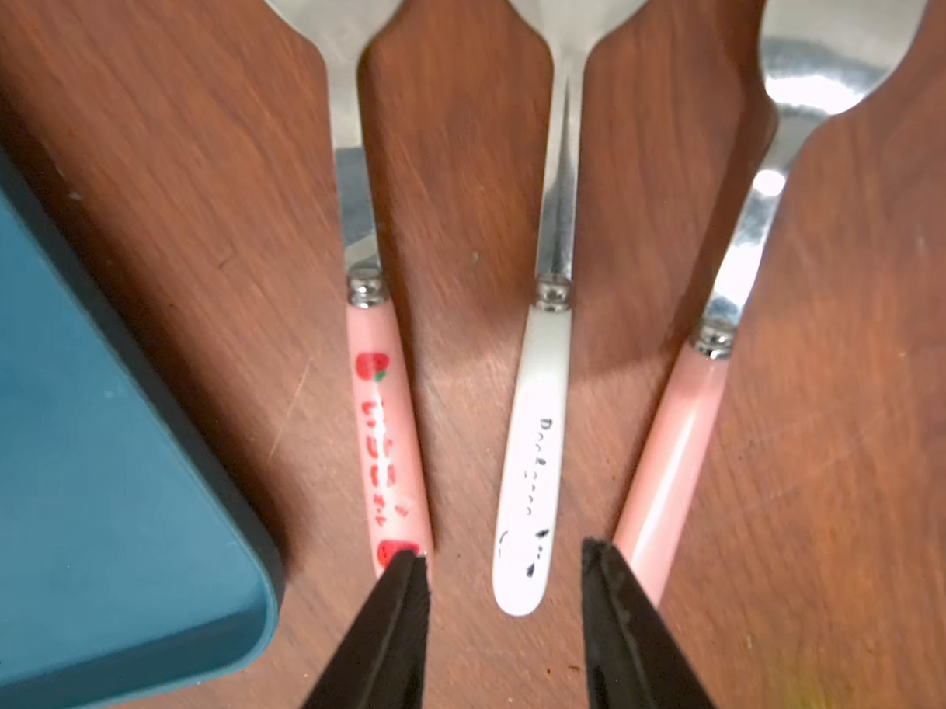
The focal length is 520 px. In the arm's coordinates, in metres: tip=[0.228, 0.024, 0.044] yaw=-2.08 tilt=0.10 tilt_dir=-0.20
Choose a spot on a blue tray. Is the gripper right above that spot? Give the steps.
Blue tray: at (35, 568)
Where the gripper would land: (518, 481)
Gap right in the picture ≈ -0.136 m
Gap up in the picture ≈ -0.042 m
Picture right, in the arm's axes = (cos(yaw), sin(yaw)) = (cos(-2.08), sin(-2.08)) = (-0.487, -0.873)
Picture up, in the arm's axes = (-sin(yaw), cos(yaw)) = (0.873, -0.487)
Move = gap right × picture right + gap up × picture up = -0.136 × (-0.487, -0.873) + (-0.042) × (0.873, -0.487) = (0.030, 0.139) m
New position = tip + move = (0.228, 0.024) + (0.030, 0.139) = (0.258, 0.163) m
Length of the move = √(0.030² + 0.139²) = 0.142 m
Lined up (within 0.02 m)? 0.142 ≥ 0.02, so no
